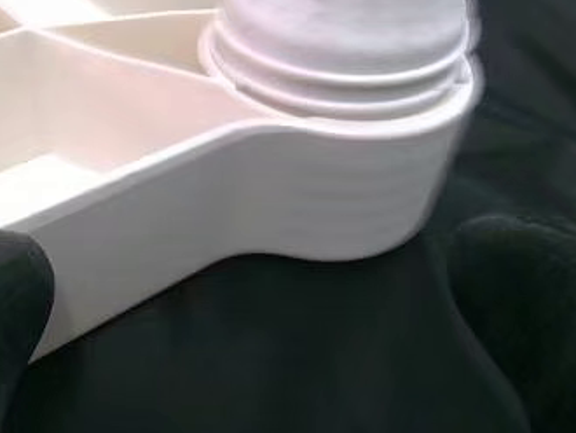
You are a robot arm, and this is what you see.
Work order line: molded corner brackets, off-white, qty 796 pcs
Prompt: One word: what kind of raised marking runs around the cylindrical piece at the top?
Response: Rings

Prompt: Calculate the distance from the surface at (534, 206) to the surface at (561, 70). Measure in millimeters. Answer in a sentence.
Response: I'd say 63 millimeters.

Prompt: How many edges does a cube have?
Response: A cube has 12 edges.

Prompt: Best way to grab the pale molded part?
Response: Grip it by the side wall

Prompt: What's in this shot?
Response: A close-up of an off-white molded part with a ringed cylindrical piece seated in its rounded corner, against a dark background.

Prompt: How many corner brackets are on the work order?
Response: The work order lists 796 pcs.

